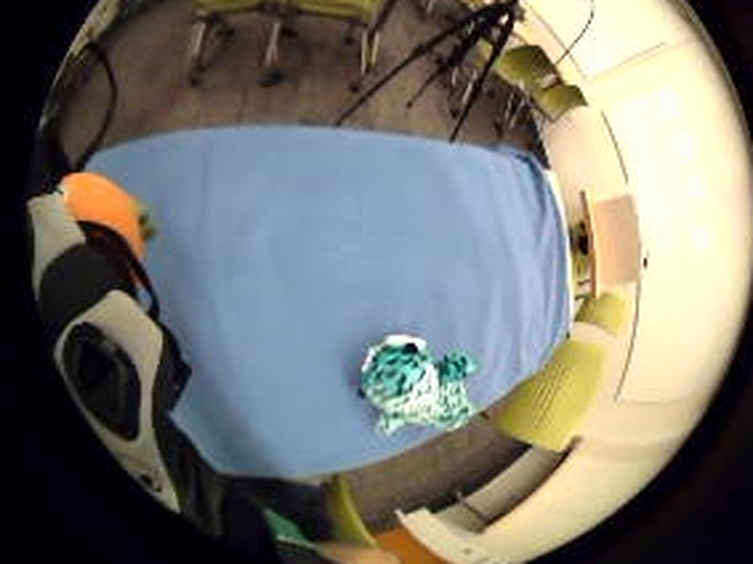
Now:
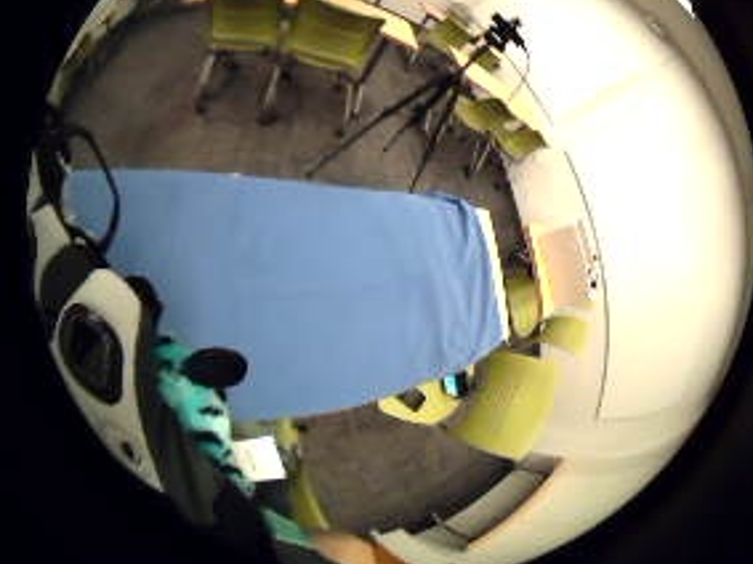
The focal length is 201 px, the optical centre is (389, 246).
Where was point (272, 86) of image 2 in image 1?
[273, 43]
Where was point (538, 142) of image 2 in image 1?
[576, 98]
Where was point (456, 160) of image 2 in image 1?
[487, 118]
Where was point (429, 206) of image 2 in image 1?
[501, 162]
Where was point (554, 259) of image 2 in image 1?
[604, 232]
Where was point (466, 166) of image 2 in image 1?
[498, 124]
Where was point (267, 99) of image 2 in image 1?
[268, 57]
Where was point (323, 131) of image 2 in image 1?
[335, 88]
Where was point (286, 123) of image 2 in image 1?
[292, 82]
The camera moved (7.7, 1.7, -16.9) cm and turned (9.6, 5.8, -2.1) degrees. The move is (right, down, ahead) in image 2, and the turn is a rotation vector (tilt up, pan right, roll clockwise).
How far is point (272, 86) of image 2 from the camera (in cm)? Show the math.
Same point in image 1: (273, 43)
Lens distortion: too large to triangulate
Depth by eye ≈ 91.8 cm
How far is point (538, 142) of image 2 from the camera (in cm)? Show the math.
Same point in image 1: (576, 98)
Lens distortion: too large to triangulate
Depth by eye ≈ 154.4 cm
